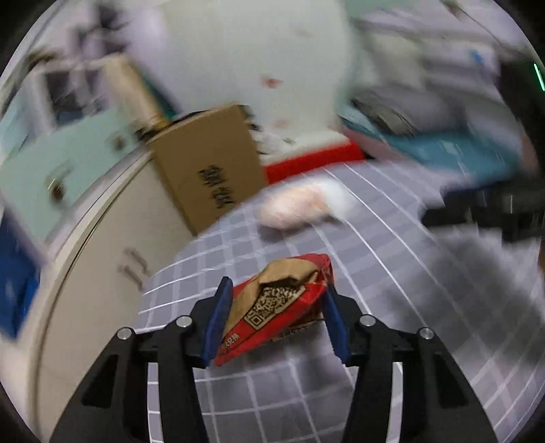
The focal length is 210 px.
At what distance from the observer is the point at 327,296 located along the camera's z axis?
3.84 inches

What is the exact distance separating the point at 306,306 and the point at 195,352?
57mm

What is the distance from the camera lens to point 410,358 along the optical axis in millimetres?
57

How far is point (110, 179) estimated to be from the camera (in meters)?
0.599

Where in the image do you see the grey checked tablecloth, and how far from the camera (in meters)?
[391,306], 0.154 meters

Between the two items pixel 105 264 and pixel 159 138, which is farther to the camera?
pixel 159 138

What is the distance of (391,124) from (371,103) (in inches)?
10.96

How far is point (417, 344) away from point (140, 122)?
115.8 centimetres

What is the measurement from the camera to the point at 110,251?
0.423 meters

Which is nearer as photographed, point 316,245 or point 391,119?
point 316,245

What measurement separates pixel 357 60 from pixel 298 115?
2.423ft

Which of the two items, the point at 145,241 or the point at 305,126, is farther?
the point at 305,126

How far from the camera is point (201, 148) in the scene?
81.3cm

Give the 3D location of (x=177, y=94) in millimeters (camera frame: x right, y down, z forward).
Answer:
(-683, -941, 1151)

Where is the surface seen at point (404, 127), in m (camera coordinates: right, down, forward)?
(0.782, -0.601, 0.975)

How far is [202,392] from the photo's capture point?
0.431 feet

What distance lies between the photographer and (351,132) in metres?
1.435

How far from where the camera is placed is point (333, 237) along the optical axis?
0.776 ft
